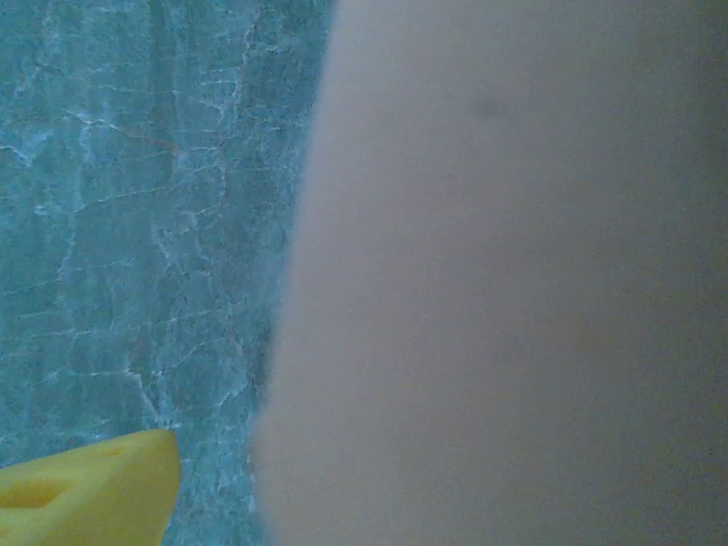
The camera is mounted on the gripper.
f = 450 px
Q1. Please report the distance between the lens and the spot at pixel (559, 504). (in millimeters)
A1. It's roughly 152 millimetres from the lens.

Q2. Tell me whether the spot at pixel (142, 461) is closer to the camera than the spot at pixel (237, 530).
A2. yes

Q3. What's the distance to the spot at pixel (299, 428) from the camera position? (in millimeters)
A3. 150 millimetres, roughly.

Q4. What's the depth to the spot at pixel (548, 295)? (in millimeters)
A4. The spot at pixel (548, 295) sits about 151 millimetres away.

